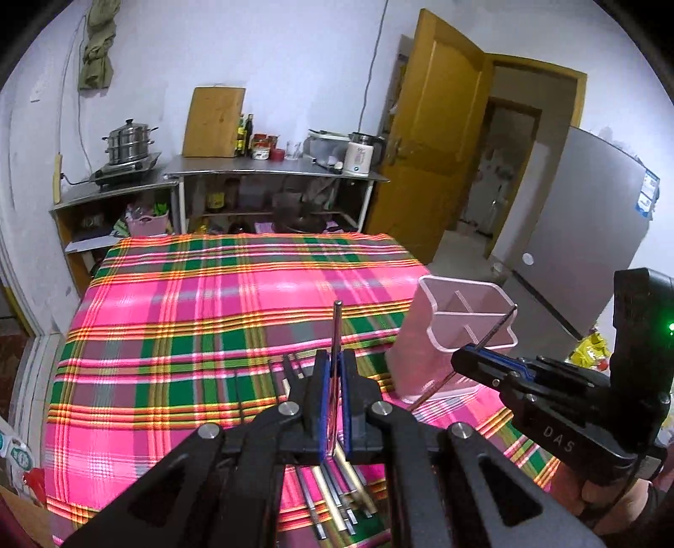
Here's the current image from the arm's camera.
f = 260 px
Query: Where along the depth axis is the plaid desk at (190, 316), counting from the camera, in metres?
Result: 0.352 metres
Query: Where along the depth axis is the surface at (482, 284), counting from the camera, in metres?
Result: 0.329 metres
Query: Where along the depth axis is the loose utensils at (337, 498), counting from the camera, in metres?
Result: 0.201 metres
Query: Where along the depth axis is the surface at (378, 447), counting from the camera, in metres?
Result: 0.065 metres
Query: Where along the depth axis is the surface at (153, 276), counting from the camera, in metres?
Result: 0.404 metres
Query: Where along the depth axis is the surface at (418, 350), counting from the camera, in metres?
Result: 0.287 metres
